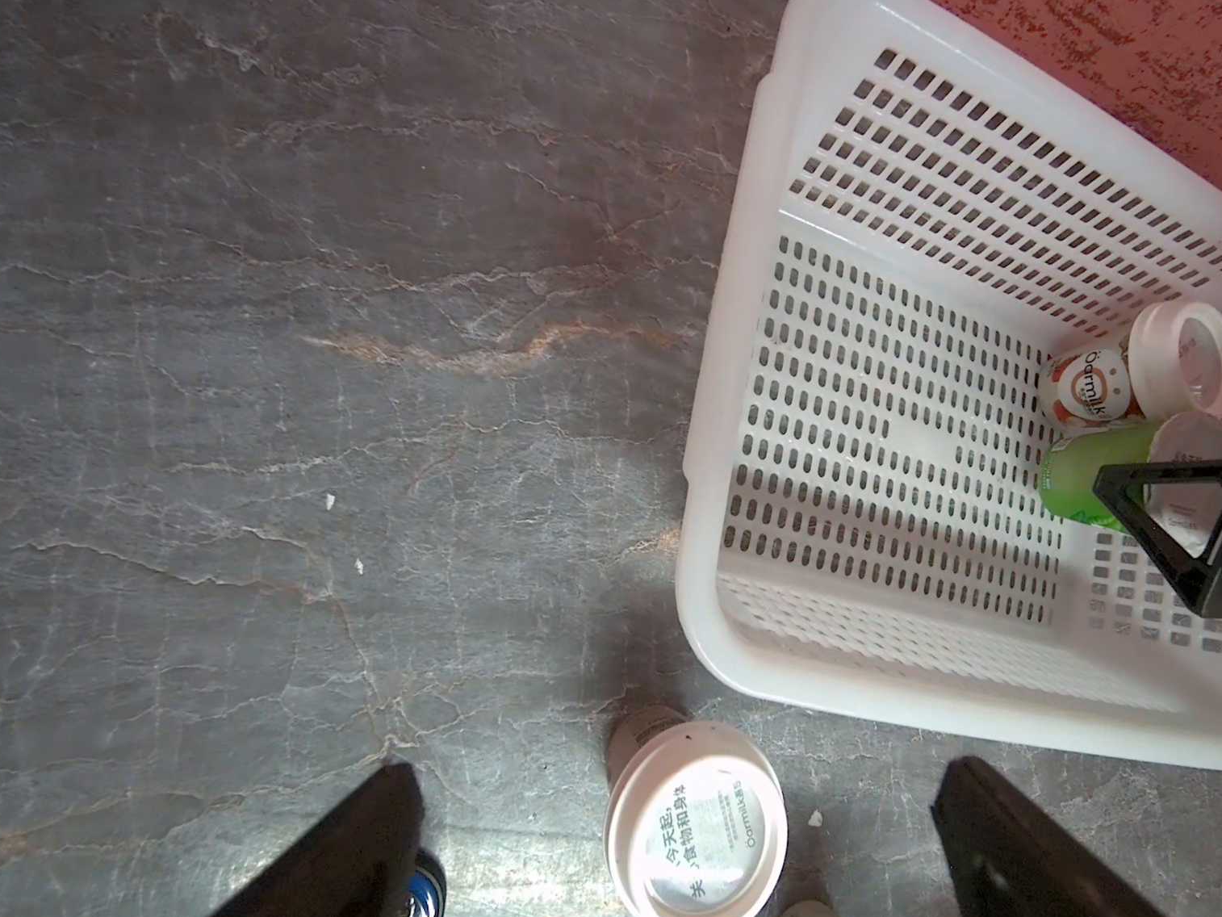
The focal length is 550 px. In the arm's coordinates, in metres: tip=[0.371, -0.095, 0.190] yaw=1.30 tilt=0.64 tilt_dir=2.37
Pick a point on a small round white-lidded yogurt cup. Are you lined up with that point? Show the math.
Small round white-lidded yogurt cup: pixel (694, 817)
Spot straight below the gripper: (557, 623)
Error right in the picture ≈ 0.045 m
Error up in the picture ≈ -0.062 m
Picture right, in the arm's axes = (cos(yaw), sin(yaw)) = (cos(1.30), sin(1.30)) = (0.267, 0.964)
Picture up, in the arm's axes = (-sin(yaw), cos(yaw)) = (-0.964, 0.267)
Move = error right · picture right + error up · picture up = 0.045 · (0.267, 0.964) + (-0.062) · (-0.964, 0.267) = (0.072, 0.027) m
New position = tip + move = (0.371, -0.095) + (0.072, 0.027) = (0.443, -0.068) m
Distance to move = √(0.072² + 0.027²) = 0.077 m
Lined up (within 0.02 m)? 0.077 ≥ 0.02, so no
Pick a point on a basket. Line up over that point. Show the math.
Basket: pixel (957, 222)
Spot straight below the gripper: (557, 623)
Error right in the picture ≈ 0.211 m
Error up in the picture ≈ 0.201 m
Picture right, in the arm's axes = (cos(yaw), sin(yaw)) = (cos(1.30), sin(1.30)) = (0.267, 0.964)
Picture up, in the arm's axes = (-sin(yaw), cos(yaw)) = (-0.964, 0.267)
Move = error right · picture right + error up · picture up = 0.211 · (0.267, 0.964) + 0.201 · (-0.964, 0.267) = (-0.137, 0.257) m
New position = tip + move = (0.371, -0.095) + (-0.137, 0.257) = (0.234, 0.162) m
Distance to move = √((-0.137)² + 0.257²) = 0.291 m
Lined up before moving (within 0.02 m)? 0.291 ≥ 0.02, so no
